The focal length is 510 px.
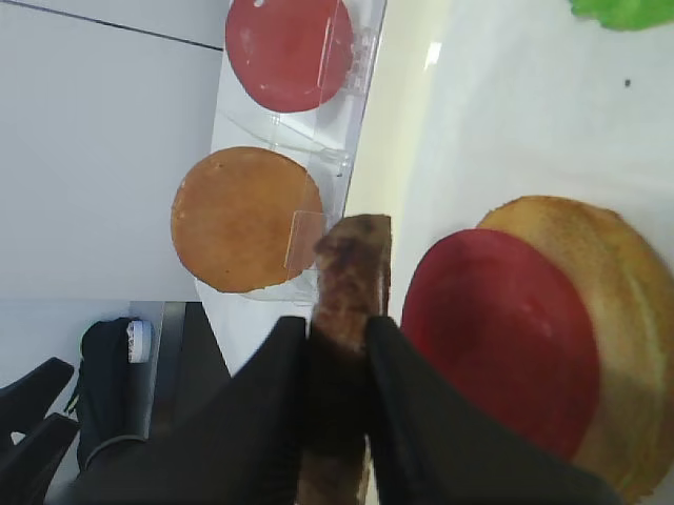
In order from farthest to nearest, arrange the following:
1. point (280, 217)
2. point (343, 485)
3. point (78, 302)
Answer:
point (78, 302) > point (280, 217) > point (343, 485)

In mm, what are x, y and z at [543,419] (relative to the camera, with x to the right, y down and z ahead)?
(57, 51, 146)

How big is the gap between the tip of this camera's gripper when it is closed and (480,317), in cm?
6.6

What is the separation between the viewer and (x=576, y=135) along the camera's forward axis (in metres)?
0.170

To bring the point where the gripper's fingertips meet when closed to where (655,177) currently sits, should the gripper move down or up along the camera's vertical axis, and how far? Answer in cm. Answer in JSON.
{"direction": "up", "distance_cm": 4.2}

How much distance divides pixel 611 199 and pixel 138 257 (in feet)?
2.414

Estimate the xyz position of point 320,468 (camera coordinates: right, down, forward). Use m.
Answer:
(-0.004, 0.048, 0.107)

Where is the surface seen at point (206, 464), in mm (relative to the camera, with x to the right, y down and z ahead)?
(-16, 27, 61)

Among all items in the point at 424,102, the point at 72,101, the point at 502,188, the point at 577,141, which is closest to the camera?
the point at 577,141

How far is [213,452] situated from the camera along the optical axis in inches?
2.53

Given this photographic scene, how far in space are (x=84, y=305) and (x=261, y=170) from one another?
1176 millimetres

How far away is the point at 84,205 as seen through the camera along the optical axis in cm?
74.1

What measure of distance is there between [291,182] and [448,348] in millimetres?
171

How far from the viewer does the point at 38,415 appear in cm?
41.1

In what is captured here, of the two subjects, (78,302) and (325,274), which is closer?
(325,274)

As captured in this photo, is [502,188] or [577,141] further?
[502,188]

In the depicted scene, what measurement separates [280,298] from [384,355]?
249 millimetres

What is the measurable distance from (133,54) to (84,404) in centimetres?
94.4

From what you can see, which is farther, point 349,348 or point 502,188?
point 502,188

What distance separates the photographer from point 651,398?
12.7 centimetres

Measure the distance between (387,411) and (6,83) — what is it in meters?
0.775

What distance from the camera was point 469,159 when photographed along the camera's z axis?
217mm

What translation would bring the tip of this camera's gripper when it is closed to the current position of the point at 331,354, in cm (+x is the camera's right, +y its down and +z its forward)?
(-0.1, 0.0, -1.3)

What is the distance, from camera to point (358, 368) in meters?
0.109

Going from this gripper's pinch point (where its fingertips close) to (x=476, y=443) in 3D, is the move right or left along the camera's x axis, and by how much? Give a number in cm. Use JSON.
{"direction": "right", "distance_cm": 1.8}

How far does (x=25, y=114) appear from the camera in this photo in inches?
27.25

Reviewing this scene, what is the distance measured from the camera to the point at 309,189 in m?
0.327
